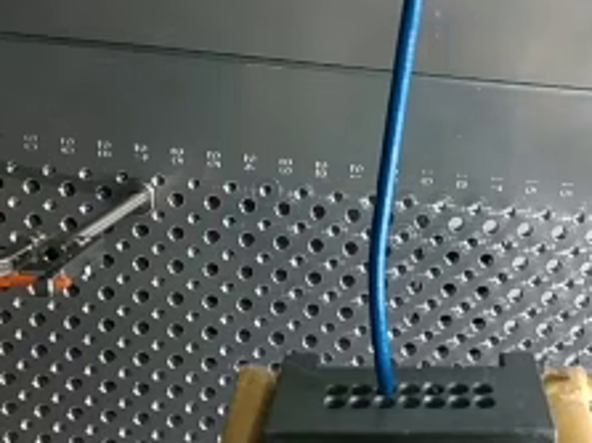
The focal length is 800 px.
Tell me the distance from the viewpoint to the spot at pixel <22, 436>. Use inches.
20.2 inches
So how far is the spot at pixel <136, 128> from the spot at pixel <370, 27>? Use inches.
5.5 inches
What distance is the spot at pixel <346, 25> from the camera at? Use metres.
0.433 metres
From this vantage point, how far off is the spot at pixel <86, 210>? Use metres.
0.477 metres
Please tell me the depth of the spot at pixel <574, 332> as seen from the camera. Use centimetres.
46.1 centimetres
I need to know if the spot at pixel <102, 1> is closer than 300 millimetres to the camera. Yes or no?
no
